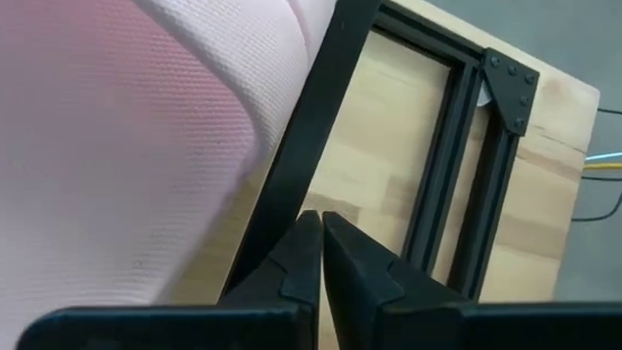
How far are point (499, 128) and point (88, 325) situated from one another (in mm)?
361

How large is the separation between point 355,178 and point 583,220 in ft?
5.291

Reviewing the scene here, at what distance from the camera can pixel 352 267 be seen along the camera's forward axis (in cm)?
7.5

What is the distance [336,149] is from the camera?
11.59 inches

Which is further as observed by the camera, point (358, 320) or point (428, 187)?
point (428, 187)

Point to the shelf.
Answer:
(329, 97)

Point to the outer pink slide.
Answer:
[103, 108]

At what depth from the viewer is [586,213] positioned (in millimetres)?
1517

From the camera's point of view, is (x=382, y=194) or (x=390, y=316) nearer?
(x=390, y=316)

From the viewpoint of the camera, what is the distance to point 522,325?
3.6 cm

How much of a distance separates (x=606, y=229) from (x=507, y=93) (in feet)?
5.377

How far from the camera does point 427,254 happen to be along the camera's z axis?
31.3 cm

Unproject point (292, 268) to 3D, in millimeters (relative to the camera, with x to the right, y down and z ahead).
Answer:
(-4, 18, 70)

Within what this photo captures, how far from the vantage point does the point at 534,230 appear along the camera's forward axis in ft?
1.221

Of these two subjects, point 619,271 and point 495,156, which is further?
point 619,271

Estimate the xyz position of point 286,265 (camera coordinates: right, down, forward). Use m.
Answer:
(-0.005, 0.017, 0.070)

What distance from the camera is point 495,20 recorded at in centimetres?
139.2

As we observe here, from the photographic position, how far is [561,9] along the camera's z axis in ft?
4.909

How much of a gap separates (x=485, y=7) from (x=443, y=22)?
1292 millimetres
